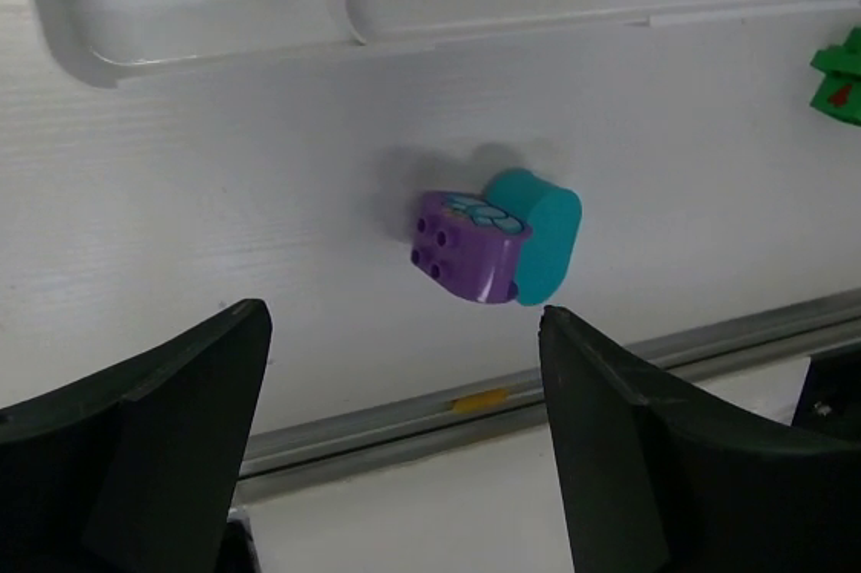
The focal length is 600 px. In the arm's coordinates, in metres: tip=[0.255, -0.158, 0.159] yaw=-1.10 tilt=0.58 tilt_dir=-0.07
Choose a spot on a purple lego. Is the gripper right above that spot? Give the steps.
Purple lego: pixel (469, 241)
Spot straight below the gripper: (310, 166)
Gap right in the image ~ 0.059 m
Gap up in the image ~ -0.025 m
Image right, in the arm's axes = (cos(yaw), sin(yaw)) = (cos(-1.10), sin(-1.10)) = (0.454, -0.891)
Image up, in the arm's axes = (-sin(yaw), cos(yaw)) = (0.891, 0.454)
Move = gap right * image right + gap up * image up = 0.059 * (0.454, -0.891) + (-0.025) * (0.891, 0.454) = (0.005, -0.064) m
New position = tip + move = (0.255, -0.158) + (0.005, -0.064) = (0.260, -0.222) m
Distance to move = sqrt(0.005**2 + (-0.064)**2) = 0.064 m
Lined up (within 0.02 m)? 0.064 >= 0.02, so no
